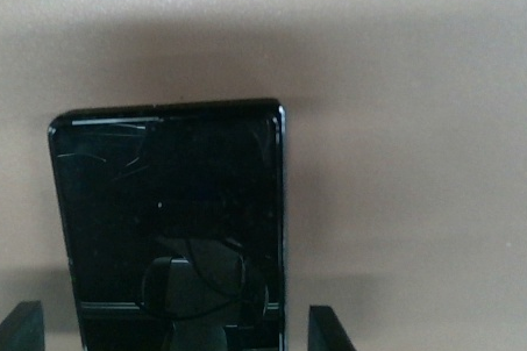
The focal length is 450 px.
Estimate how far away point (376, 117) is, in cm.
14.2
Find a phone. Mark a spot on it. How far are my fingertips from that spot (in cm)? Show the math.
Where the fingertips would meet: pixel (180, 315), depth ≈ 16.4 cm
Phone: pixel (172, 190), depth ≈ 13.5 cm
Ahead = object depth − fingertip depth = 13.5 − 16.4 = -2.9 cm
Right of the fingertips ≈ 0.0 cm
Down from the fingertips ≈ -4.8 cm
Total distance = √(ahead² + right² + down²) = √((-2.9)² + 0.0² + (-4.8)²) = 5.6 cm
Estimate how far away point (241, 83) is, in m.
0.139
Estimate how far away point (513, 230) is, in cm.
15.4
